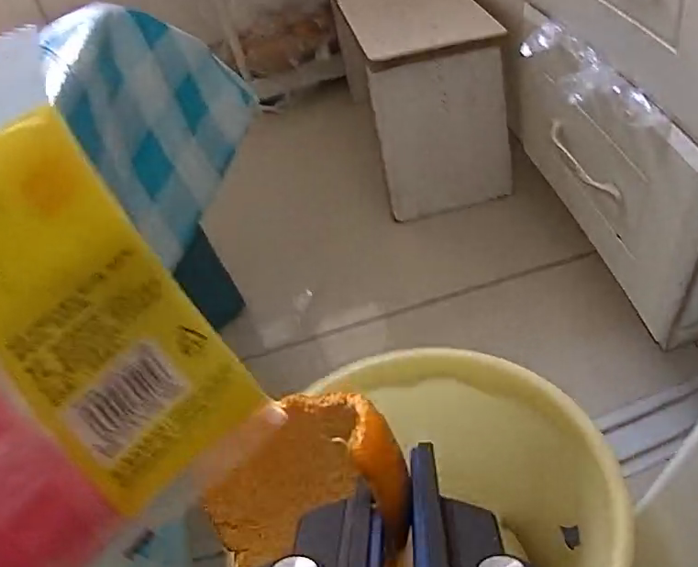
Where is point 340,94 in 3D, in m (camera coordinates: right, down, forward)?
(-0.020, -0.360, 1.037)

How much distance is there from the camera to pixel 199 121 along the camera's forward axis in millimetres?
602

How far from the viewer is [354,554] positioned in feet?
0.267

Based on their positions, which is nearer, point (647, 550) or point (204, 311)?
point (647, 550)

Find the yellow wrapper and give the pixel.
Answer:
[31,334]

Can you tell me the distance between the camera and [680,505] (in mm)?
236

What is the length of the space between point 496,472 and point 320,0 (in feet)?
2.938

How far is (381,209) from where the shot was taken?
807 mm

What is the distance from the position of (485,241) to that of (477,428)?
424 mm

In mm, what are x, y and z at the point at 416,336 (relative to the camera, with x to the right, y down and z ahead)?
(79, 62, 656)

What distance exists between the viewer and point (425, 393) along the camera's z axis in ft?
1.127

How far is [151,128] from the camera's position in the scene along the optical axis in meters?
0.515

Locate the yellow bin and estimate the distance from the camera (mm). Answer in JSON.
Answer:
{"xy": [581, 444], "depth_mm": 279}

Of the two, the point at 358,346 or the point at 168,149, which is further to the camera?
the point at 358,346

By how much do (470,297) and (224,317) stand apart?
31.1 centimetres

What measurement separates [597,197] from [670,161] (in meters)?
0.150

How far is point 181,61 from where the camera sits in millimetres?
571

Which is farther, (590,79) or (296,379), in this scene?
(296,379)

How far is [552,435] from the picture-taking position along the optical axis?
0.303 m

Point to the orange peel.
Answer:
(297, 481)
